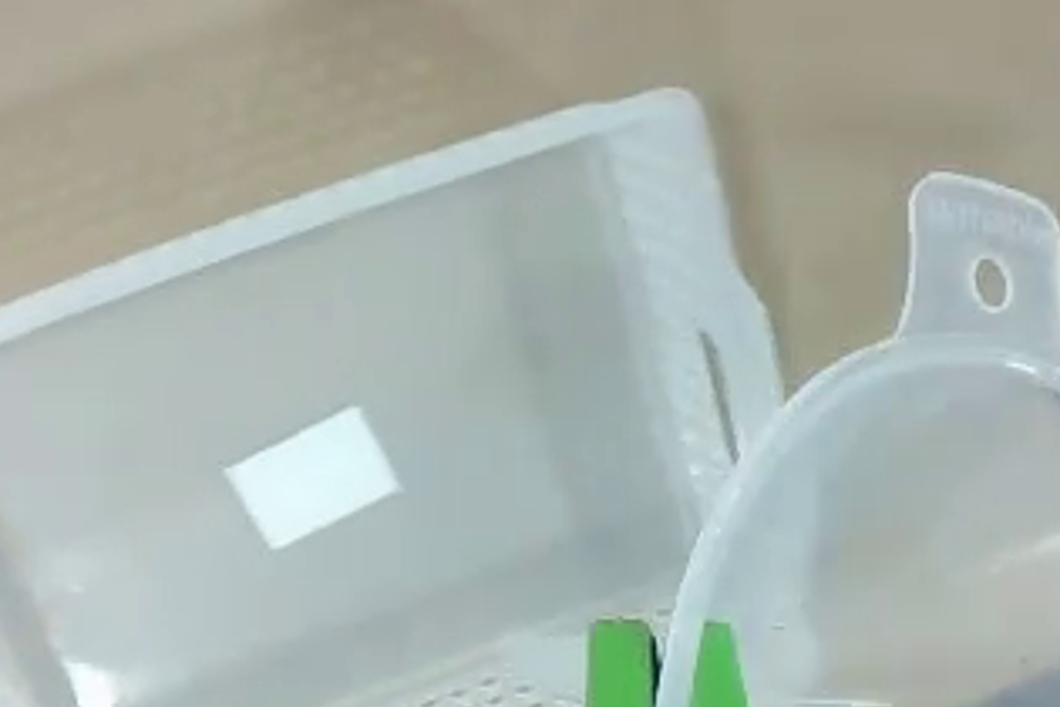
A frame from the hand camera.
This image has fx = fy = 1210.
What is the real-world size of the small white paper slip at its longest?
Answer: 5.3 centimetres.
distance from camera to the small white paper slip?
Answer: 41.1 centimetres.
